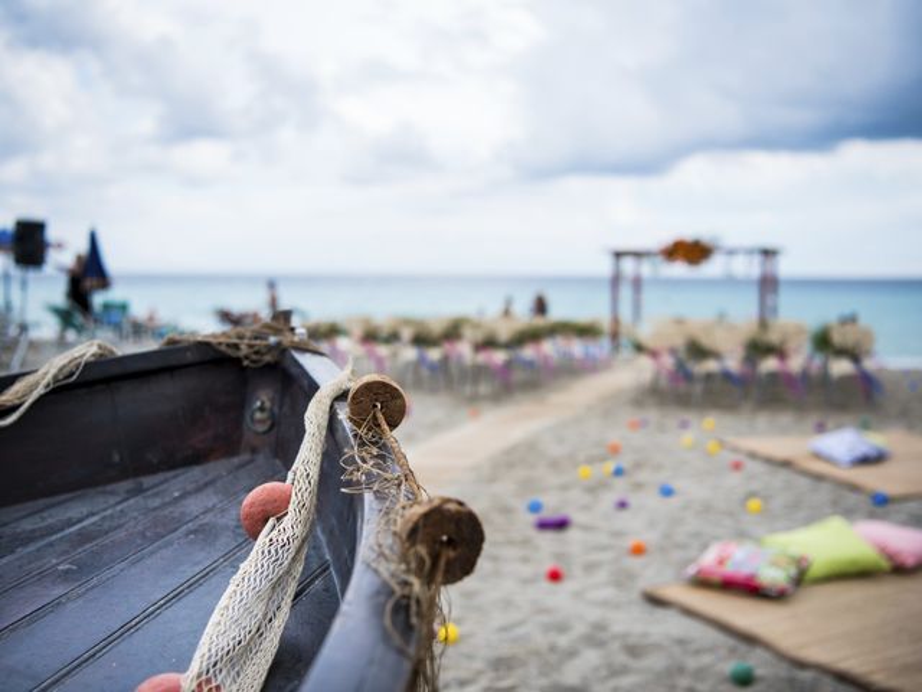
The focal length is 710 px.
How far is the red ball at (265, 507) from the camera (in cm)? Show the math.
Edges: (243, 530), (290, 484)
Actual span ≈ 15.8 cm
Span in pixels = sqrt((290 - 243)^2 + (530 - 484)^2) = 66 px
Depth = focal length * actual span / span in pixels = 710 * 15.8 / 66 = 170.0 cm
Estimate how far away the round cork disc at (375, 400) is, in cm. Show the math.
Edges: (346, 402), (407, 402)
Actual span ≈ 15.5 cm
Span in pixels = 407 - 346 = 61 px
Depth = focal length * actual span / span in pixels = 710 * 15.5 / 61 = 180.4 cm
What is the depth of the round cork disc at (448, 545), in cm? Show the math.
Edges: (412, 504), (471, 573)
Actual span ≈ 13.6 cm
Span in pixels = sqrt((471 - 412)^2 + (573 - 504)^2) = 91 px
Depth = focal length * actual span / span in pixels = 710 * 13.6 / 91 = 106.1 cm
